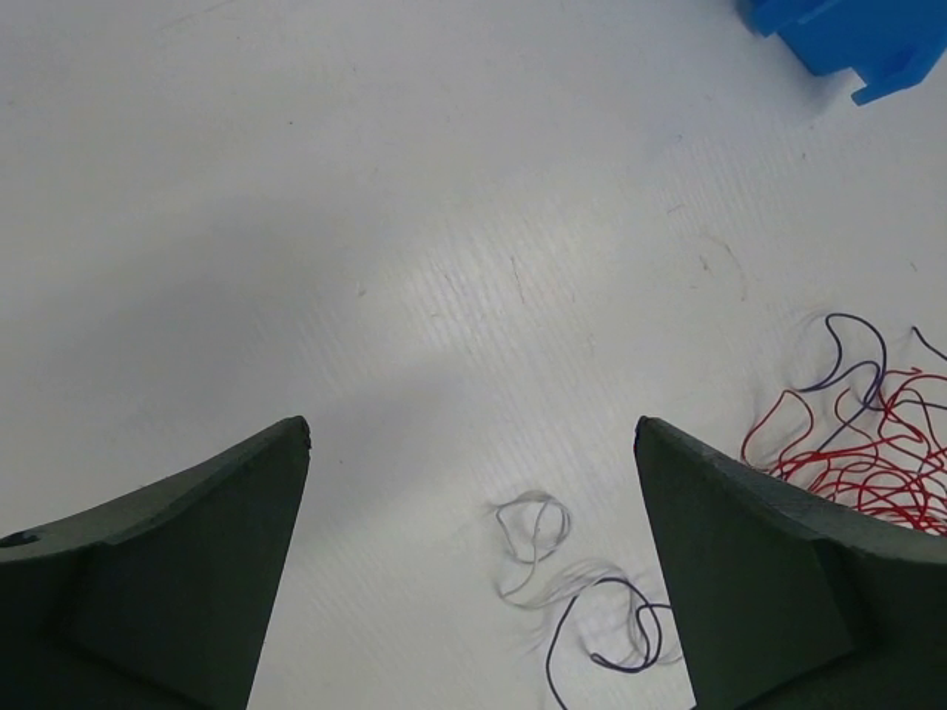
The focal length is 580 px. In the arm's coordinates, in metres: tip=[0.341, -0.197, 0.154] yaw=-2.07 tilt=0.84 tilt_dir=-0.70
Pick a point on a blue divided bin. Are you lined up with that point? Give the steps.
Blue divided bin: at (892, 40)
Spot straight below the gripper: (411, 379)
Error right in the image: about 0.218 m
Error up in the image: about 0.159 m
Image right, in the arm's axes = (cos(yaw), sin(yaw)) = (cos(-2.07), sin(-2.07)) = (-0.479, -0.878)
Image up, in the arm's axes = (-sin(yaw), cos(yaw)) = (0.878, -0.479)
Move = error right * image right + error up * image up = 0.218 * (-0.479, -0.878) + 0.159 * (0.878, -0.479) = (0.035, -0.268) m
New position = tip + move = (0.341, -0.197) + (0.035, -0.268) = (0.376, -0.465) m
Distance to move = sqrt(0.035^2 + (-0.268)^2) = 0.270 m
Lined up (within 0.02 m)? 0.270 >= 0.02, so no
